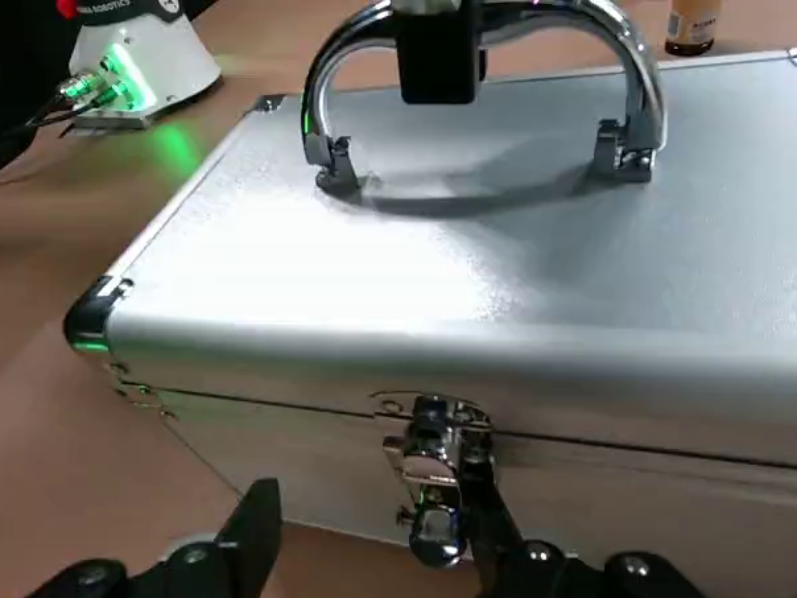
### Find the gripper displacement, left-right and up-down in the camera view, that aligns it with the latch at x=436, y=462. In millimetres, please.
Right by 17mm and up by 19mm.

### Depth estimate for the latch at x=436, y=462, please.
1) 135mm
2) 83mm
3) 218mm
1

